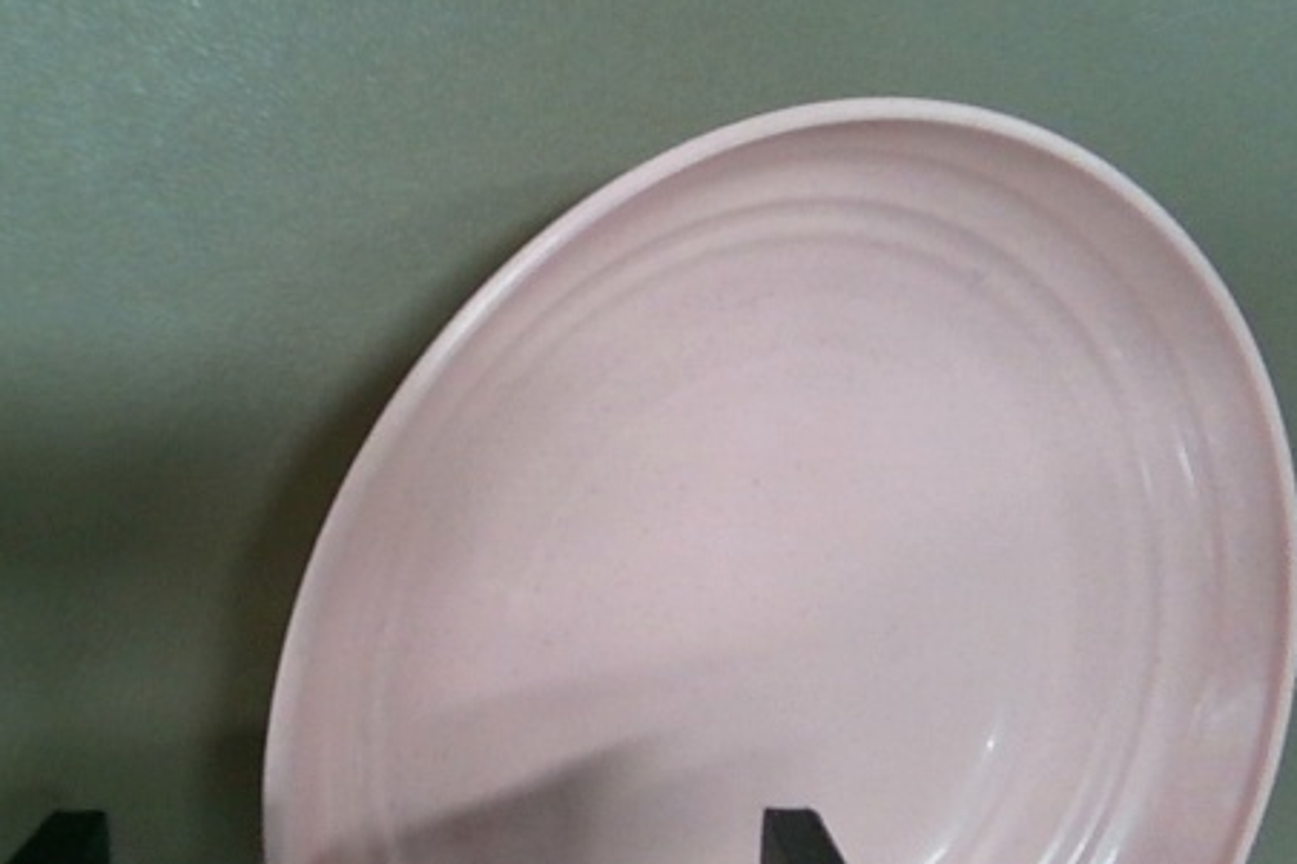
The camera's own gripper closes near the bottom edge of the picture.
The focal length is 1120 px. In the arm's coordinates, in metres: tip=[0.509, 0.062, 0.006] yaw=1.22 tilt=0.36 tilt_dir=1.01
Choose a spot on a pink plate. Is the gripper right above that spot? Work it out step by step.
Pink plate: pixel (816, 572)
Going straight down, the gripper lands at: (419, 802)
Gap right in the image: about 0.074 m
Gap up in the image: about 0.027 m
Image right, in the arm's axes = (cos(yaw), sin(yaw)) = (cos(1.22), sin(1.22)) = (0.344, 0.939)
Image up, in the arm's axes = (-sin(yaw), cos(yaw)) = (-0.939, 0.344)
Move = gap right * image right + gap up * image up = 0.074 * (0.344, 0.939) + 0.027 * (-0.939, 0.344) = (0.000, 0.079) m
Target = tip + move = (0.509, 0.062) + (0.000, 0.079) = (0.509, 0.141) m
Distance to move = sqrt(0.000^2 + 0.079^2) = 0.079 m
Lined up (within 0.02 m)? 0.079 >= 0.02, so no
